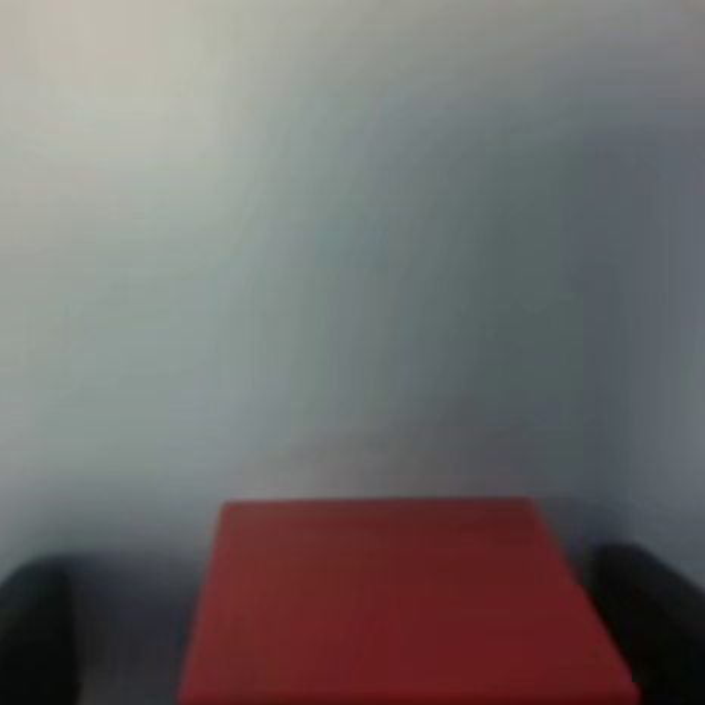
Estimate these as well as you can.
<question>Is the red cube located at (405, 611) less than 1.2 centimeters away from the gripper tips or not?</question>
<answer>no</answer>
